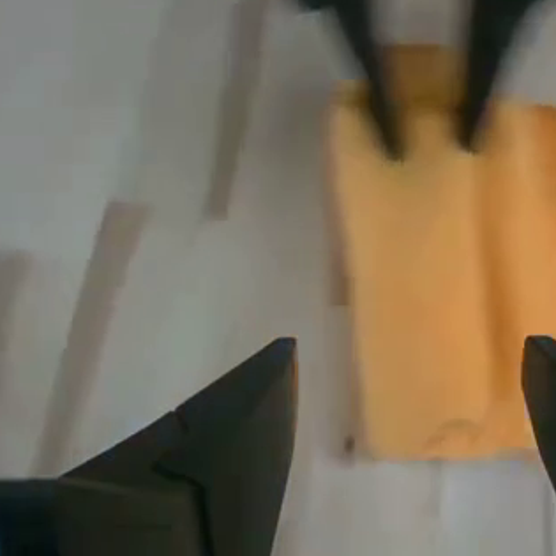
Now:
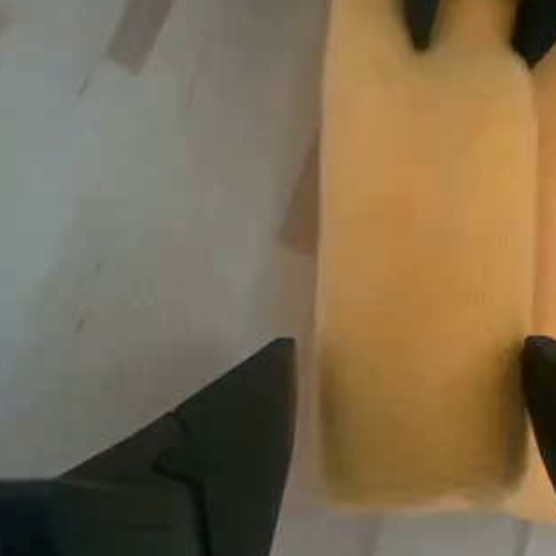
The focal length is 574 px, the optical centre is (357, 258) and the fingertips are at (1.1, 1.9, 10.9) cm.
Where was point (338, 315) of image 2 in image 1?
[367, 338]
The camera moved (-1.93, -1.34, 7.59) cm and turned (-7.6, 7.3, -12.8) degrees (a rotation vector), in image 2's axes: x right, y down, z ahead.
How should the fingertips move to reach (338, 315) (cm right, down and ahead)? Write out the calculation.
In image 1: (367, 338)
Lens distortion: small
Corrected for the turn = (367, 338) rotated by (7.6, -7.3, 12.8) degrees = (285, 254)
Parallax in y = 254 - 315 = -61 px
Pixels from centre = 254 - 258 = -4 px
Depth = (focal length × move down - pixels from centre × move ahead) / parallax = (574 × (-1.34) - (-4) × 7.59) / (-61) = (-769.16 - (-30.36)) / (-61) = -738.8 / (-61) = 12.1 cm
Right of the camera = (x - centre x) × depth / focal length = (338 - 357) × 12.1 / 574 = -0.4 cm
Down from the camera = (y - centre y) × depth / focal length = (315 - 258) × 12.1 / 574 = 1.2 cm
From the fingertips = (right, down, depth) - fingertips = (-0.4, 1.2, 12.1) - (1.1, 1.9, 10.9) = (-1.5, -0.7, 1.2) cm
If I closed now, would that point be between the fingertips? maybe
